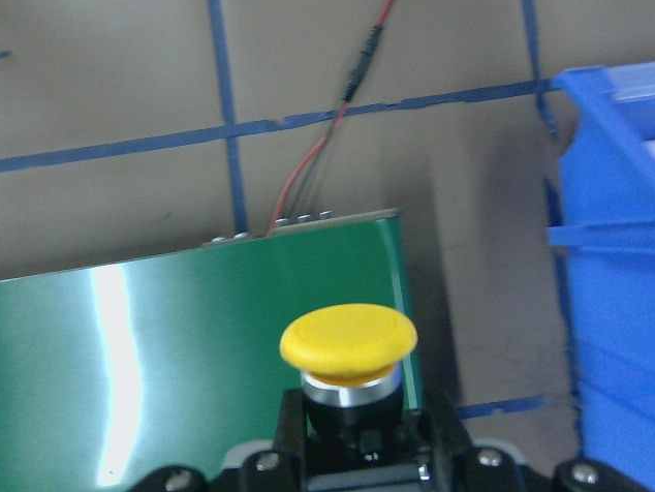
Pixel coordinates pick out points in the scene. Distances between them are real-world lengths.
Could you work out the distance between the spot at pixel column 281, row 365 and the spot at pixel column 431, row 151?
Answer: It comes to 7.6 in.
Give me the range from the camera to the spot at pixel column 601, row 36.
Answer: Its depth is about 14.2 in.
What's the distance to the spot at pixel column 431, row 151 from the camera position?
Answer: Around 14.4 in.
